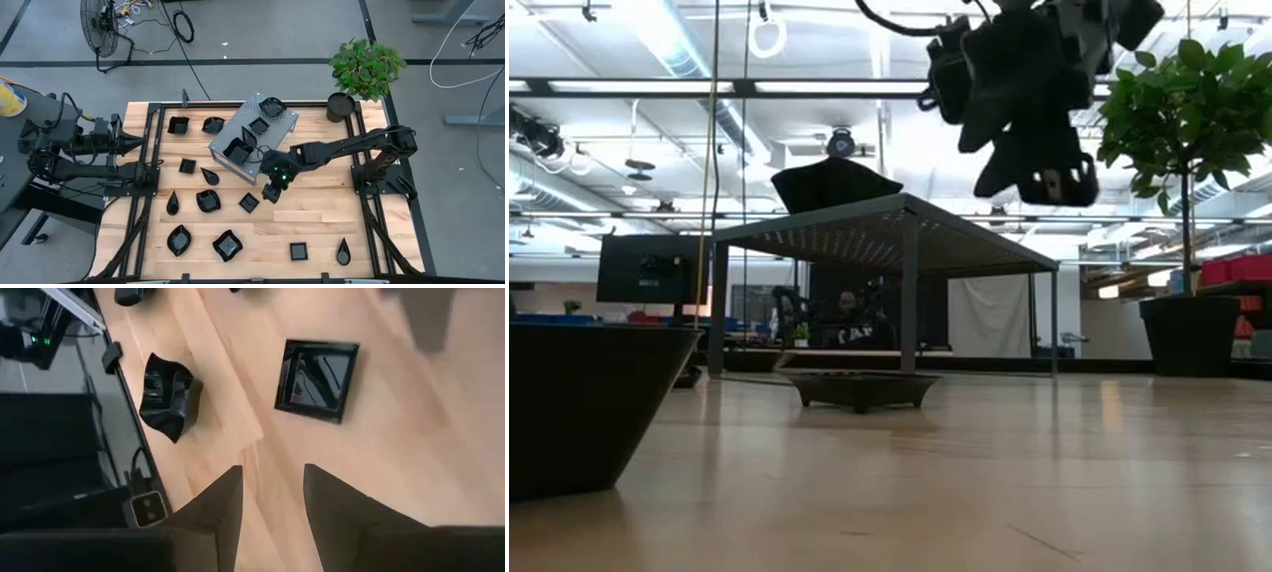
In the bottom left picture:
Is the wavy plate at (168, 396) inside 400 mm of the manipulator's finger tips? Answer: Yes.
